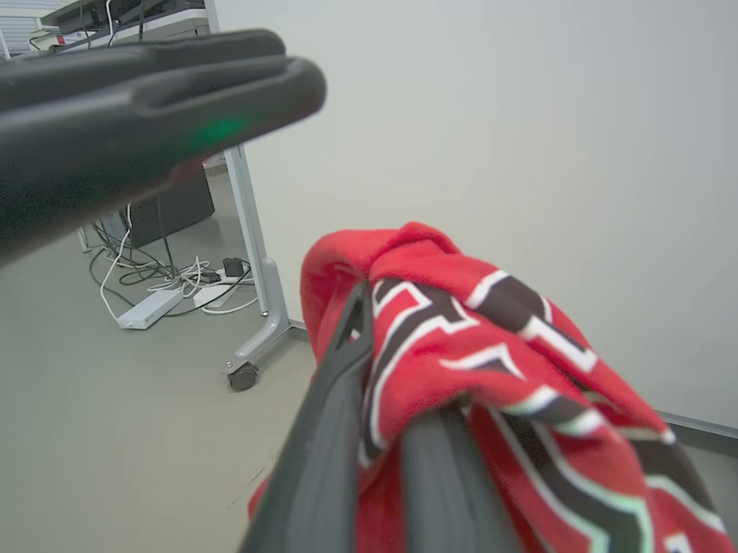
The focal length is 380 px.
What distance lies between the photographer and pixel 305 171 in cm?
73.9

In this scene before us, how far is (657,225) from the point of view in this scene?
19.30 inches

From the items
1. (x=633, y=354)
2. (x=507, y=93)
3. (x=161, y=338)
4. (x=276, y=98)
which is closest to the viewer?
(x=276, y=98)

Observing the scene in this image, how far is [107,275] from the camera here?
1.494 metres

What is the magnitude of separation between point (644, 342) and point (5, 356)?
61.31 inches

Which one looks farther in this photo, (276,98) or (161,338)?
(161,338)

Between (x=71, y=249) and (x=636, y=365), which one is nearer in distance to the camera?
(x=636, y=365)

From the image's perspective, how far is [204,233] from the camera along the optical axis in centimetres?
196.4

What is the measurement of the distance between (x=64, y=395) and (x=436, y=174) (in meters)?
0.993

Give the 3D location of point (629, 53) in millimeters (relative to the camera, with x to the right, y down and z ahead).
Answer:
(313, -269, 428)

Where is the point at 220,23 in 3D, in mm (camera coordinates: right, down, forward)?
(-273, -463, 684)

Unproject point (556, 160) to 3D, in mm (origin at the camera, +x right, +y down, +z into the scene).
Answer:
(263, -164, 517)

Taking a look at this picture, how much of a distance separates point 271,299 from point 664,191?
793 mm

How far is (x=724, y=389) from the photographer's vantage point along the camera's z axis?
53.3cm

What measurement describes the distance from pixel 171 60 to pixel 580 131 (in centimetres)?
53.7

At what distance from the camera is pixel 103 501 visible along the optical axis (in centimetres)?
64.7

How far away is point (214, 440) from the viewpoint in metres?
0.744

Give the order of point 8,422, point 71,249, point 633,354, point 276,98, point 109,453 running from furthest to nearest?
point 71,249 → point 8,422 → point 109,453 → point 633,354 → point 276,98

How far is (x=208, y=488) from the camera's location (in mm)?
649

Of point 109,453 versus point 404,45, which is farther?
point 109,453

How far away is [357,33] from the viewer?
576 mm

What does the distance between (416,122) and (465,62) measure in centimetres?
11.1

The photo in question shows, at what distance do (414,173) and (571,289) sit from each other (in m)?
0.315
